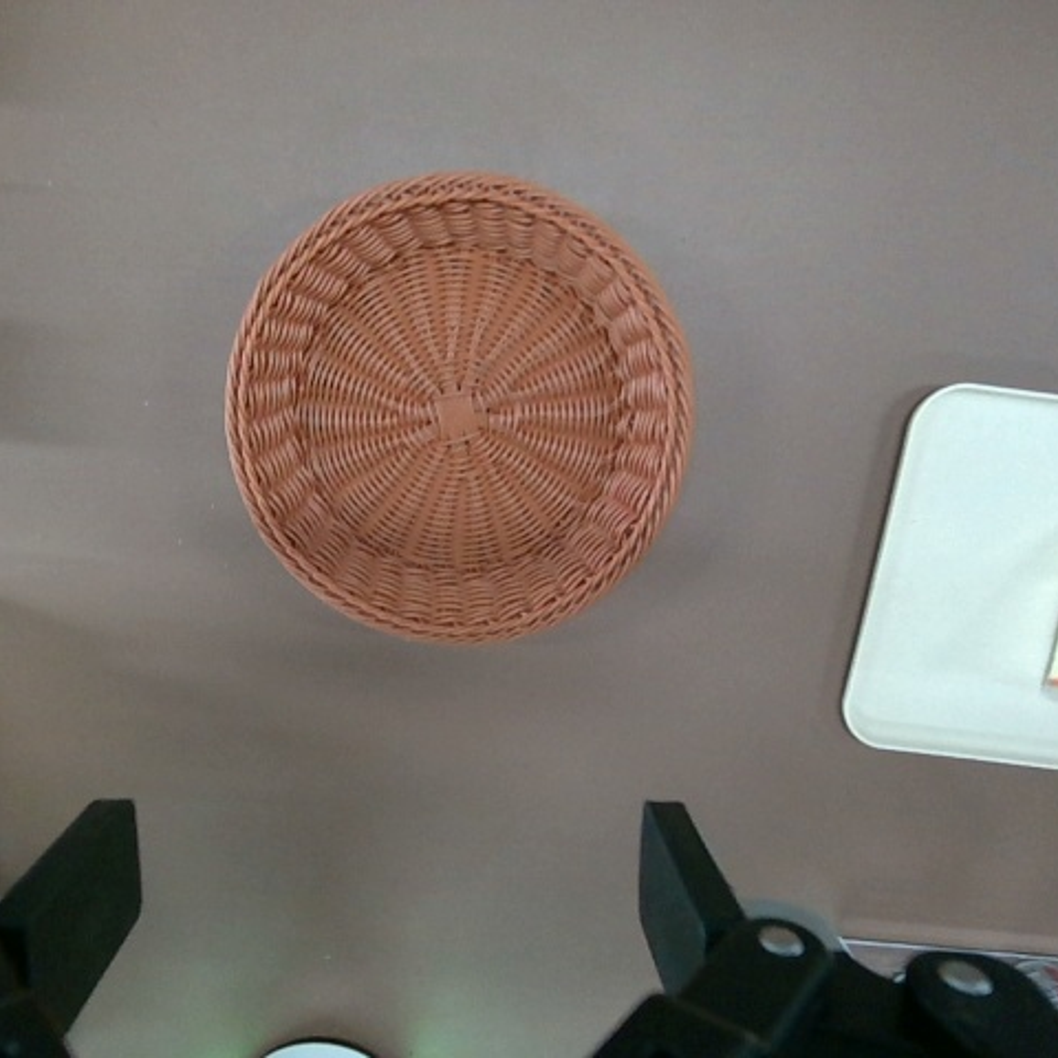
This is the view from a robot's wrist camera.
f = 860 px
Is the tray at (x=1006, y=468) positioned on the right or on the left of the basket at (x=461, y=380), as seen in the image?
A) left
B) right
B
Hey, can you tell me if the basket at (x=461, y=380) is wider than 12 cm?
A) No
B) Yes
B
